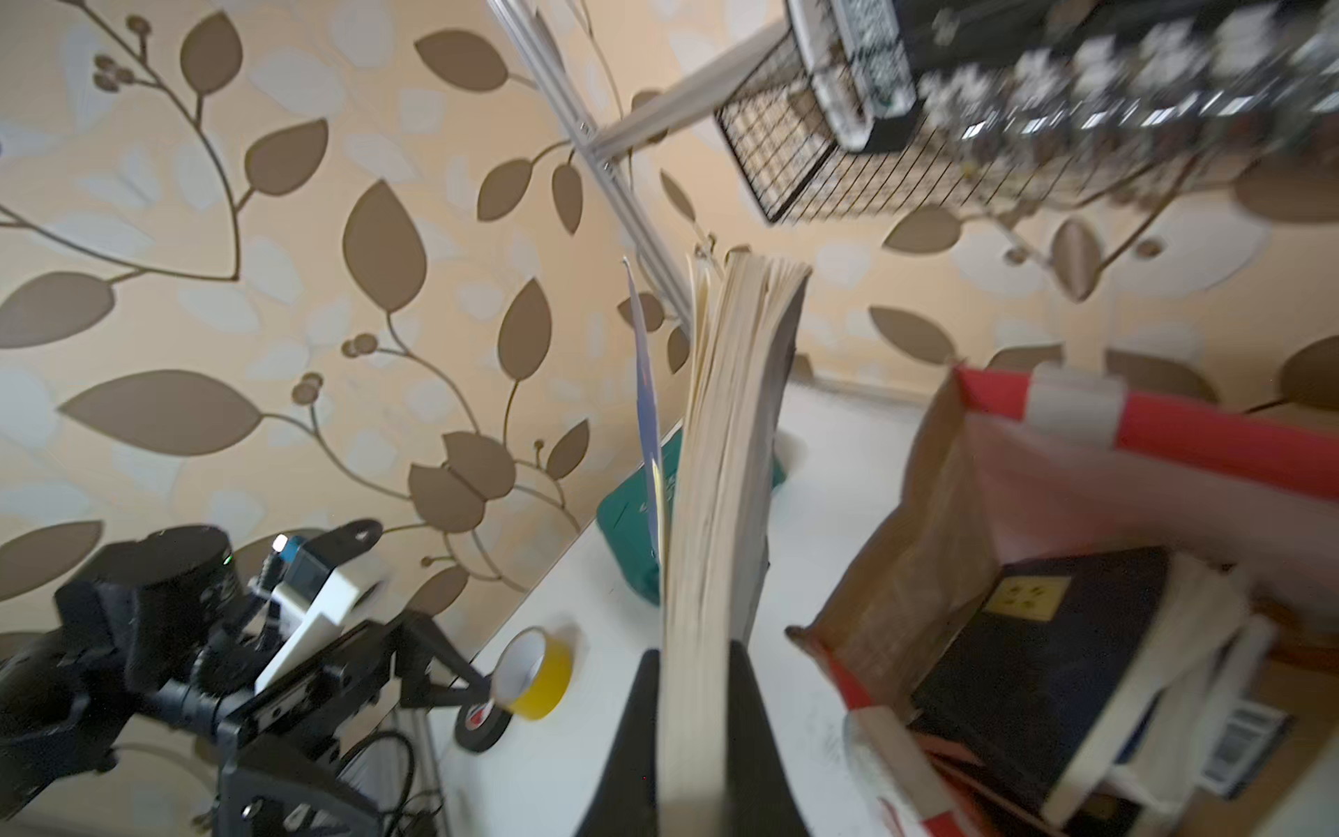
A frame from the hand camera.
Prompt: Suppose two grippers wait at opposite side edges of the image. Which one, right or left, has the shorter reach to the canvas bag seen at (1053, 463)?
(a) left
(b) right
Response: b

Prompt: If this photo were mirrored horizontally, would the yellow tape roll seen at (532, 672) appear to the left or right of the yellow label seen at (1025, 597)?
(a) right
(b) left
Response: a

Prompt: A mislabeled point sits on the book seen at (1085, 632) although it was supposed to mark the yellow tape roll seen at (532, 672). Is the mistake an offset to the right or left?
(a) right
(b) left
Response: a

Prompt: The canvas bag seen at (1053, 463) would vanish from the frame earliest under a pan in which direction, left or right?
(a) left
(b) right
Response: a

Prompt: Splitting the image down the middle, would the left piece hold less or more of the yellow label seen at (1025, 597) than the right piece?
(a) less
(b) more
Response: a

